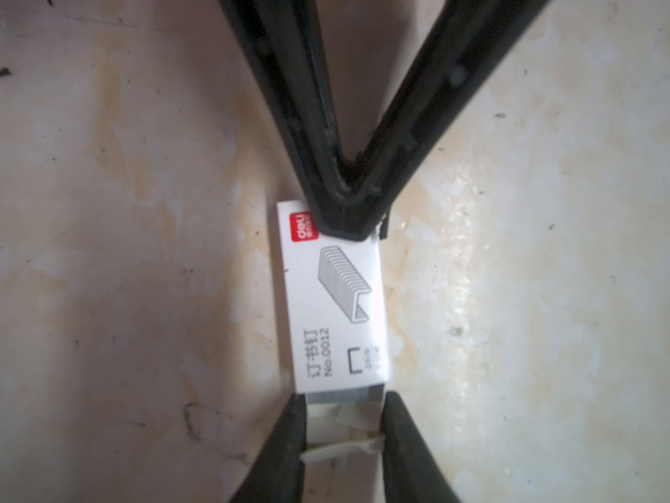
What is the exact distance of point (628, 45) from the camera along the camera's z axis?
0.10m

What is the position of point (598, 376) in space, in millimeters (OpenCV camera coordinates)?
(96, 42, 100)

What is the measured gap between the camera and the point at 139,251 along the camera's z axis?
0.10 meters

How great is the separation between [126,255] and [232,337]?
4.6 centimetres

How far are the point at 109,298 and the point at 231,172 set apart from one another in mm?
60

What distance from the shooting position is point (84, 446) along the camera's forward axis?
0.10 meters

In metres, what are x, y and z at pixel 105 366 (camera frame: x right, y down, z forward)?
(-0.080, 0.038, 0.102)

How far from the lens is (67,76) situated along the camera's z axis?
0.343 feet

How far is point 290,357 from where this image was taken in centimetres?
10.2

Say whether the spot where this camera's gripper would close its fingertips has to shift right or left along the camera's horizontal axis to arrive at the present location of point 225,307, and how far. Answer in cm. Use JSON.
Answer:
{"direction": "left", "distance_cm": 4.1}

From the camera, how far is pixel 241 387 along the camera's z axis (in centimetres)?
10.2

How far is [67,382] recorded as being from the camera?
0.336 ft

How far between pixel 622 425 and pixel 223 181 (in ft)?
0.54

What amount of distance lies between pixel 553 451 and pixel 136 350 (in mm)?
152

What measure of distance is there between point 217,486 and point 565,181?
16.1cm

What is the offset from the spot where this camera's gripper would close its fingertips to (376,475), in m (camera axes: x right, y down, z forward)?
(0.012, 0.024, 0.006)

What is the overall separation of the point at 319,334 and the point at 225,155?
68 mm

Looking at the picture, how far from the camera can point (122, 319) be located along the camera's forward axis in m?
0.10

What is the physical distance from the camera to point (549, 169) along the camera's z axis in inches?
4.01

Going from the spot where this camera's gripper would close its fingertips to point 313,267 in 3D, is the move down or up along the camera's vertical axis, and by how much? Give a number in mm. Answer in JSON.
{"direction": "up", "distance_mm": 45}

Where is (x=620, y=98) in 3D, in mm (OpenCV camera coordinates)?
(107, -54, 102)

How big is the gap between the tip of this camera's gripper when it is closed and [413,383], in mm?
27
